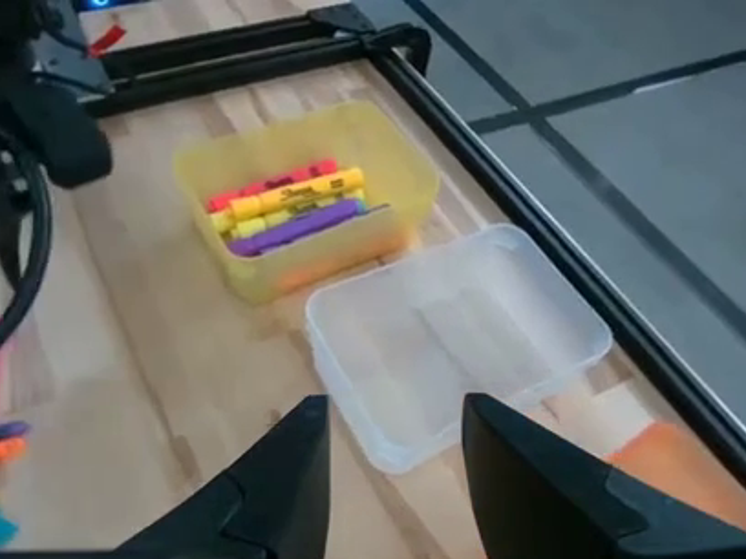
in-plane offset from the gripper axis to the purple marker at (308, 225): left: 5 centimeters, then down: 4 centimeters
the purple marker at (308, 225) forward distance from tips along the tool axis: 39 centimeters
